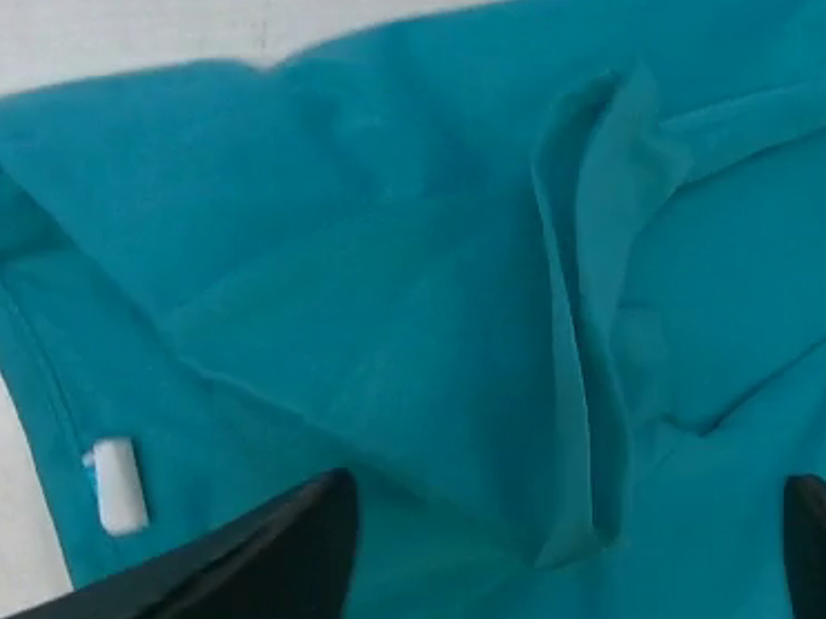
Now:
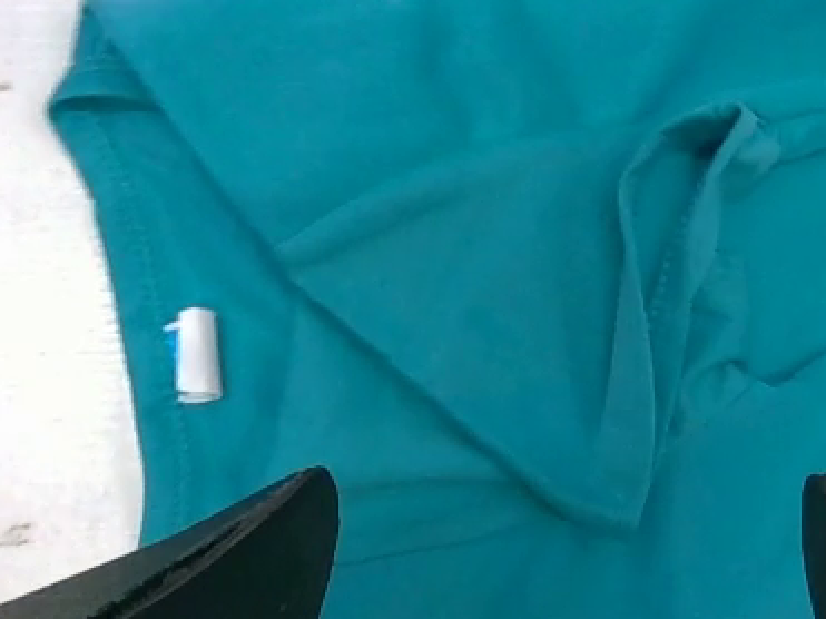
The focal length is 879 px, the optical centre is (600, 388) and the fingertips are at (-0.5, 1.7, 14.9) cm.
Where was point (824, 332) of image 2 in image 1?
[750, 374]
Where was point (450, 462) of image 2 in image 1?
[394, 533]
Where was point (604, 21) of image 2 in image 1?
[496, 78]
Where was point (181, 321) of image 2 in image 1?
[97, 454]
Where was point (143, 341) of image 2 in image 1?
[62, 478]
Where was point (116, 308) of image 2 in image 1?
[30, 448]
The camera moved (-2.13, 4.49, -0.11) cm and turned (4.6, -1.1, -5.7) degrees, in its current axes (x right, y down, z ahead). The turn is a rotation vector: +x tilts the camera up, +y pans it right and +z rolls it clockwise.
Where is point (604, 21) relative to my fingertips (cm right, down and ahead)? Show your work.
Same point in image 1: (496, 78)
Lens distortion: small
With the camera's turn undone = (496, 78) rotated by (-4.6, 1.1, 5.7) degrees = (542, 148)
Disparity in y = 148 - 21 = 127 px
Pixels from centre = 148 - 388 = -240 px
Depth = (focal length * move down - pixels from centre * move ahead) / disparity = (879 * 4.49 - (-240) * (-0.11)) / 127 = (3946.71 - 26.4) / 127 = 3920.31 / 127 = 30.9 cm
Right of the camera = (x - centre x) * depth / focal length = (604 - 600) * 30.9 / 879 = 0.1 cm
Down from the camera = (y - centre y) * depth / focal length = (21 - 388) * 30.9 / 879 = -12.9 cm
Offset = (right, down, depth) - fingertips = (0.1, -12.9, 30.9) - (-0.5, 1.7, 14.9) = (0.6, -14.6, 16.0) cm
Is that point where the fingertips would close? no
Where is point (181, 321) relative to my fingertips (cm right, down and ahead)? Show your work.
Same point in image 1: (97, 454)
Lens distortion: small
With the camera's turn undone = (97, 454) rotated by (-4.6, 1.1, 5.7) degrees = (108, 475)
Disparity in y = 475 - 321 = 154 px
Pixels from centre = 475 - 388 = 87 px
Depth = (focal length * move down - pixels from centre * move ahead) / disparity = (879 * 4.49 - 87 * (-0.11)) / 154 = (3946.71 - (-9.57)) / 154 = 3956.28 / 154 = 25.7 cm
Right of the camera ~ -12.4 cm
Down from the camera ~ -2.0 cm
Offset = (right, down, depth) - fingertips = (-12.4, -2.0, 25.7) - (-0.5, 1.7, 14.9) = (-11.9, -3.7, 10.8) cm
Is that point where the fingertips would close? no
